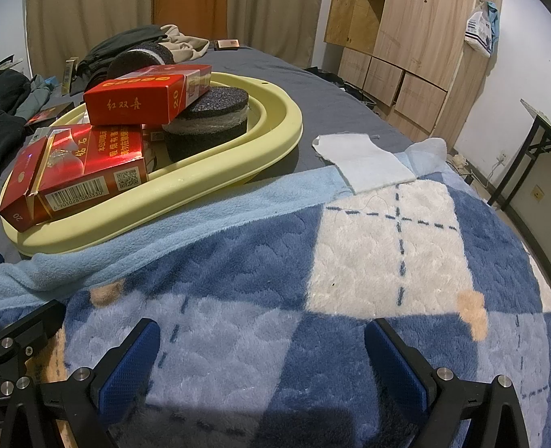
Operator: depth of the pale yellow basin at (219, 164)
Answer in a sentence.
Robot: The pale yellow basin at (219, 164) is at a depth of 143 millimetres.
Operator: The black sponge disc at (207, 123) is how far from the camera? Answer in a sentence.
Robot: The black sponge disc at (207, 123) appears at a camera distance of 153 millimetres.
Operator: Compute the depth of the big red DIAMOND carton at (74, 176) in camera coordinates. Answer in a sentence.
Robot: The big red DIAMOND carton at (74, 176) appears at a camera distance of 103 millimetres.
Operator: is the smaller red carton at (142, 95) closer than 300 millimetres to the camera
Write 1 for yes and 0 for no.
Robot: 1
Operator: Estimate the distance between the camera and the white cloth at (360, 164). Answer in a sentence.
Robot: The distance between the lens and the white cloth at (360, 164) is 201 millimetres.
